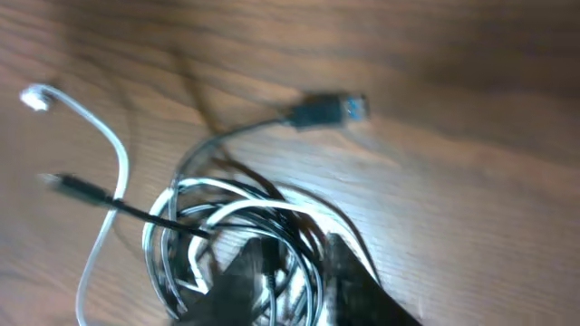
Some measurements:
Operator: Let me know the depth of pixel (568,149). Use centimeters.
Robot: It's roughly 13.4 cm from the lens.
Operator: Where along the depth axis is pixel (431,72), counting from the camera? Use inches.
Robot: 5.8 in, roughly.
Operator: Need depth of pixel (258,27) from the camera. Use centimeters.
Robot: 17.4 cm.
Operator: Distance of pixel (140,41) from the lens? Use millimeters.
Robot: Roughly 203 mm from the viewpoint.
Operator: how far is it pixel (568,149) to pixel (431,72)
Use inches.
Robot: 2.8 in or so.
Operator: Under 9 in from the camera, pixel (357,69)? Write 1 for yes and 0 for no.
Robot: 1
